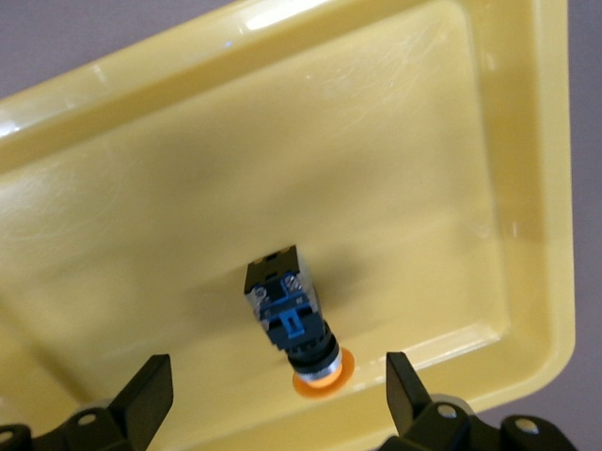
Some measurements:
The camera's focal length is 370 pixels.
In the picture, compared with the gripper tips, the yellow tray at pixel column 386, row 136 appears higher.
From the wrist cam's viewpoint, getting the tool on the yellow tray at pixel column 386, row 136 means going up.
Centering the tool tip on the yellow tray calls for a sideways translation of 5.3cm right.
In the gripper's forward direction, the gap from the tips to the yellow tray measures 3.0cm.
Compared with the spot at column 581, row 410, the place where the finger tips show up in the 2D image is higher.
